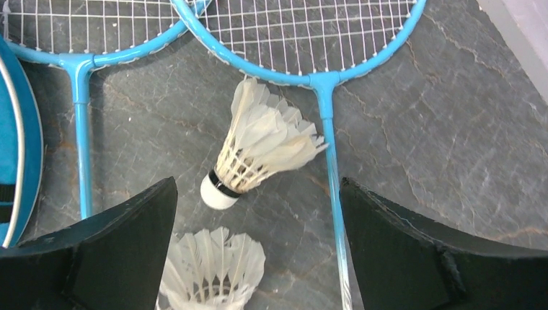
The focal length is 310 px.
How far away from the viewer does the point at [358, 96] sit in centimeters?
22.9 centimetres
Is the point at [449, 202] at a shallower depth than the point at [151, 303]?
nope
What's the z-distance of the point at [76, 247] from the camera in centimeters?
6.8 centimetres
How distant is the point at [358, 96] from the point at [151, 303] in centimeters?
18.5 centimetres
At what distance from the camera does the point at [231, 32] appear in centimeters?
19.8 centimetres
Can you tell me which is farther away, the point at [208, 210] or the point at [357, 268]?
the point at [208, 210]
